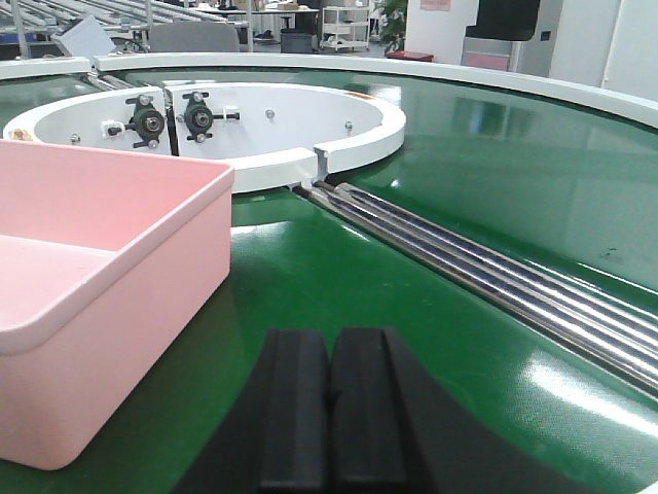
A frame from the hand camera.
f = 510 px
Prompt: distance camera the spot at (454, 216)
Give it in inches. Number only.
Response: 23.0

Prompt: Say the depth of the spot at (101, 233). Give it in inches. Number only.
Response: 18.4

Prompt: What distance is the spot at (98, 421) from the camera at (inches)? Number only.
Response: 11.2

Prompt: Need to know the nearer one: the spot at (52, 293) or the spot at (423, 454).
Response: spot at (423, 454)

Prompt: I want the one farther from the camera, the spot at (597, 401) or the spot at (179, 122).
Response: spot at (179, 122)

